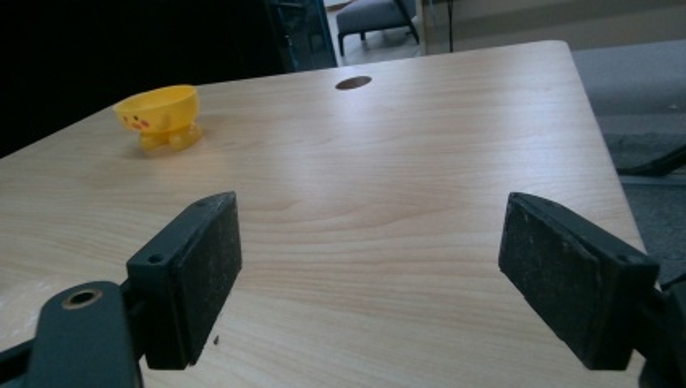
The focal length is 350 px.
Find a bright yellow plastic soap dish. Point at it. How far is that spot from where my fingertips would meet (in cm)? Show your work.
Where the fingertips would meet: pixel (369, 220), depth ~ 11.2 cm
Bright yellow plastic soap dish: pixel (157, 112), depth ~ 37.9 cm
Forward = object depth - fingertip depth = 37.9 - 11.2 = 26.7 cm
Right of the fingertips ~ -20.9 cm
Down from the fingertips ~ -9.8 cm
Distance = sqrt(forward**2 + right**2 + down**2) = sqrt(26.7**2 + (-20.9)**2 + (-9.8)**2) = 35.3 cm
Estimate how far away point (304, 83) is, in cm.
52.5
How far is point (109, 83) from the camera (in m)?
0.77
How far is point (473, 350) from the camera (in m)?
0.14
